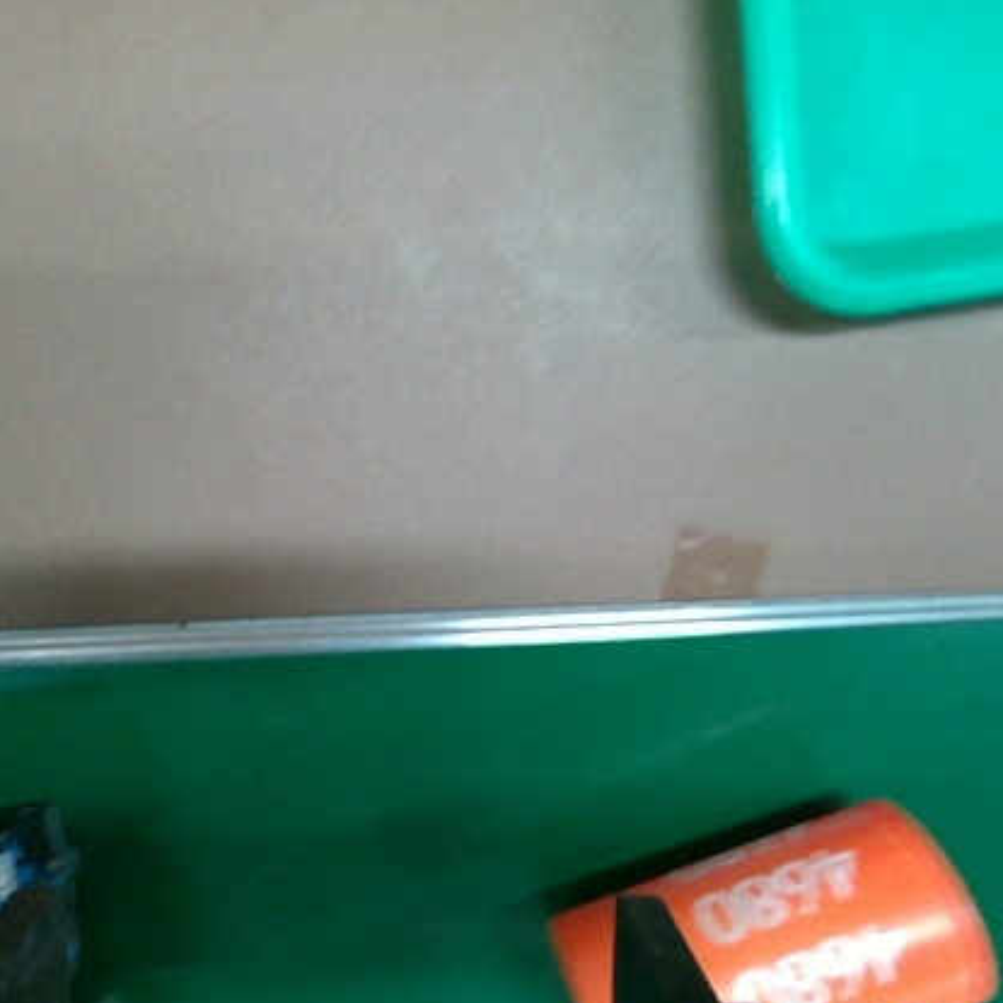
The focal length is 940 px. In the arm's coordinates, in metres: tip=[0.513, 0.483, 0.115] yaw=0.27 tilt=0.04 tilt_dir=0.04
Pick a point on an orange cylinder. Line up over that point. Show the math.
Orange cylinder: at (791, 943)
Going straight down, the gripper lands at: (352, 809)
Error right in the image ~ 0.093 m
Error up in the image ~ -0.021 m
Image right, in the arm's axes = (cos(yaw), sin(yaw)) = (cos(0.27), sin(0.27)) = (0.964, 0.267)
Image up, in the arm's axes = (-sin(yaw), cos(yaw)) = (-0.267, 0.964)
Move = error right * image right + error up * image up = 0.093 * (0.964, 0.267) + (-0.021) * (-0.267, 0.964) = (0.095, 0.005) m
New position = tip + move = (0.513, 0.483) + (0.095, 0.005) = (0.608, 0.488) m
Length of the move = sqrt(0.095**2 + 0.005**2) = 0.095 m
Already lined up (within 0.02 m)? 0.095 >= 0.02, so no
